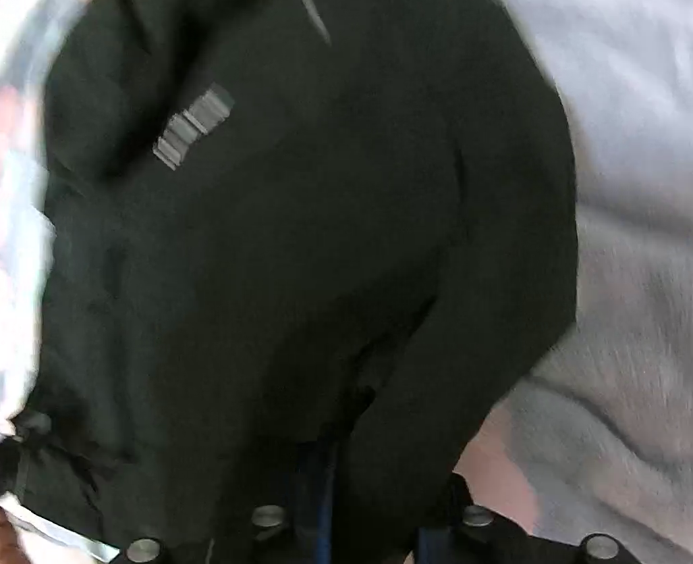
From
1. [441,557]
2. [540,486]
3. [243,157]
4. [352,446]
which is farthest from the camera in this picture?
[243,157]

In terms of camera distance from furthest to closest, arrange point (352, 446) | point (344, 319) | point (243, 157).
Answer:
point (243, 157) > point (344, 319) > point (352, 446)

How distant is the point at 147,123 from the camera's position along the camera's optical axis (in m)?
0.265

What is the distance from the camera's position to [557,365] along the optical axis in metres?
0.134

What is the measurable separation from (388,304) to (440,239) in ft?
0.118

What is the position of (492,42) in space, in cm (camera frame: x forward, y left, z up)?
(15.8, -6.4, 11.1)

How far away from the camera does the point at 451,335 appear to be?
0.132m

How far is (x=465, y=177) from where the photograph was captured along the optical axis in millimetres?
162

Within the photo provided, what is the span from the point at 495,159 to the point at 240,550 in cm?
15.6

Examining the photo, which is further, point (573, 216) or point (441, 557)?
point (573, 216)

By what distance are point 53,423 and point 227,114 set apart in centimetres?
30.5

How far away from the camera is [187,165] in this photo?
10.10 inches

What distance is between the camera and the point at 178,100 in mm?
256

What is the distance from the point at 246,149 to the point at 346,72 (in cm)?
7.2

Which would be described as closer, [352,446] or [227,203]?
[352,446]

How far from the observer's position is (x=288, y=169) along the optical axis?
214mm

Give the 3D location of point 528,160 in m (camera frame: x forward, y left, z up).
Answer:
(0.145, -0.069, 0.049)

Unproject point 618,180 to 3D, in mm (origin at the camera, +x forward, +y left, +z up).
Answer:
(125, -98, 40)

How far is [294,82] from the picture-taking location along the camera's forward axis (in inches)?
8.54

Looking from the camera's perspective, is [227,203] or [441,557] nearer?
[441,557]

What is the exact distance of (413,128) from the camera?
178mm

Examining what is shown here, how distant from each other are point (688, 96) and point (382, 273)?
15.6cm

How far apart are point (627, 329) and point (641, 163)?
6.2 cm
